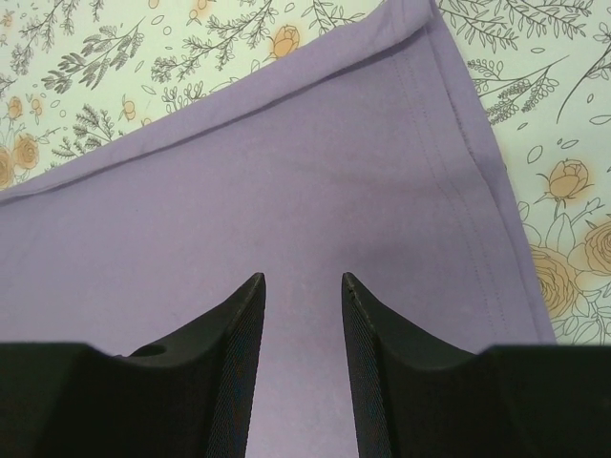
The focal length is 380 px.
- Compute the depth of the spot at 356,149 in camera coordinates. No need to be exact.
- around 22 centimetres
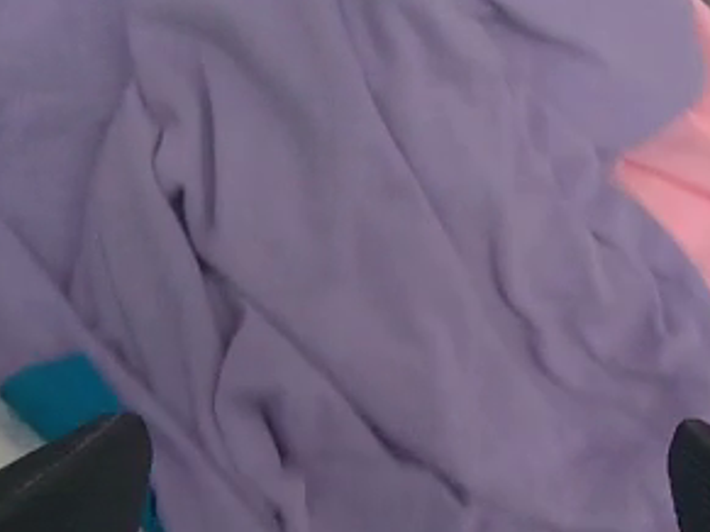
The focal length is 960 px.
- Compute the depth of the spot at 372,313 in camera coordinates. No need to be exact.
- around 23 centimetres
